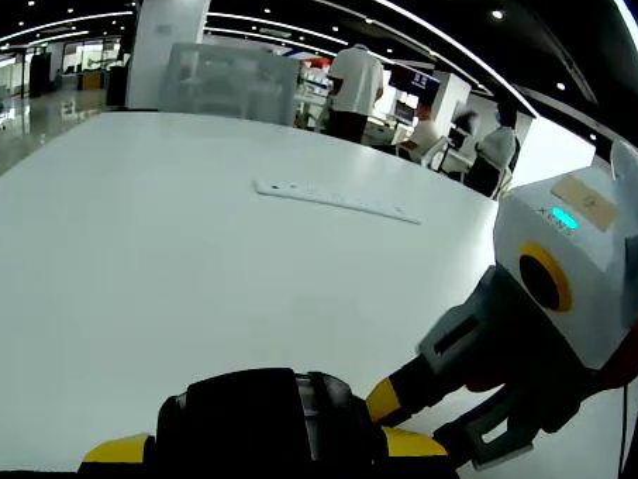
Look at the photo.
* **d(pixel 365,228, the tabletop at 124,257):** 28.6 centimetres
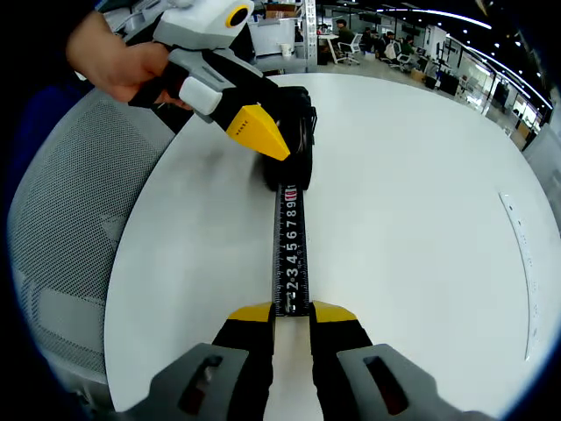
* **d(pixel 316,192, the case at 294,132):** 6.4 centimetres
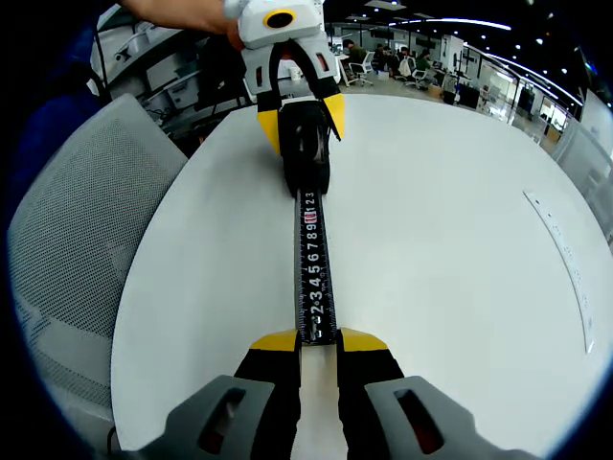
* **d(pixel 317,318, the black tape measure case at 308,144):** 14.1 centimetres
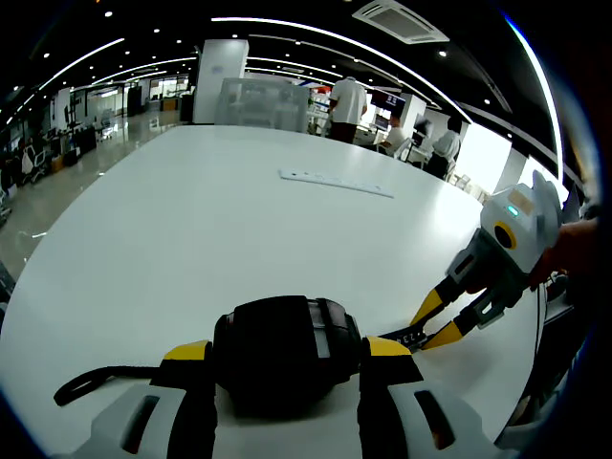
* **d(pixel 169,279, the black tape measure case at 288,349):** 15.2 centimetres
